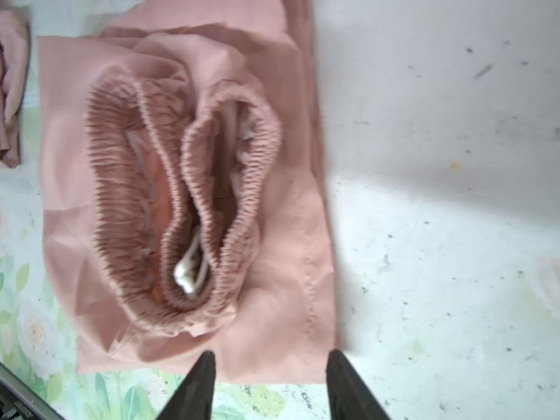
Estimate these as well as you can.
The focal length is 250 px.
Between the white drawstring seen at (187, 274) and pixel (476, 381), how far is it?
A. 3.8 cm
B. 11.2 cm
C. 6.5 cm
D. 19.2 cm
D
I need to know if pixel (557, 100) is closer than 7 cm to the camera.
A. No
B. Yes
A
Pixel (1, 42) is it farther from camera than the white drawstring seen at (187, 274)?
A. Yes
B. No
A
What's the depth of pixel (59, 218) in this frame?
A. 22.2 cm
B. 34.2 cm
A
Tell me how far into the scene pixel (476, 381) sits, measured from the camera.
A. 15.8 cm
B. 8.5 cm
A
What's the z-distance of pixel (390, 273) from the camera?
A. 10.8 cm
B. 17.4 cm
B
